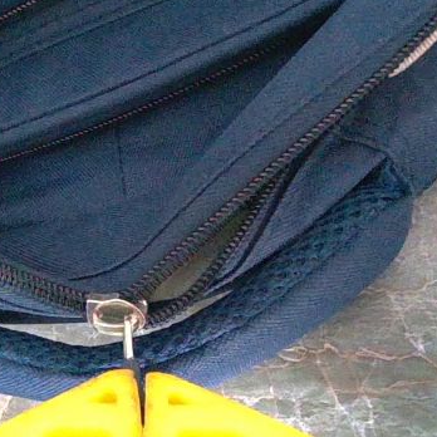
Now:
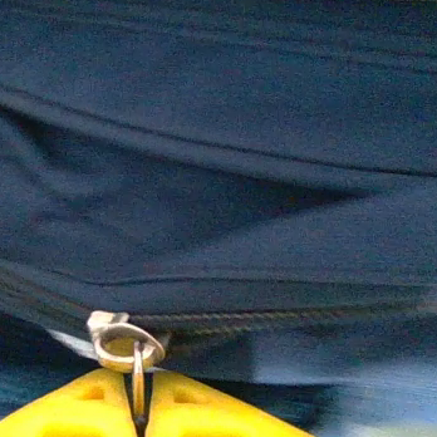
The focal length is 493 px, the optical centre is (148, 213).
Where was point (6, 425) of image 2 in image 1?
on the gripper
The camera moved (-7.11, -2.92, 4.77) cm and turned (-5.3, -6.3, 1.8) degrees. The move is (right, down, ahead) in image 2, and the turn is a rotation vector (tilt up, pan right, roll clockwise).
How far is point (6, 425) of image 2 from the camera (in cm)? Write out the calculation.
Same point in image 1: it moves with the camera, so can't triangulate
Depth by eye ≈ 7.0 cm
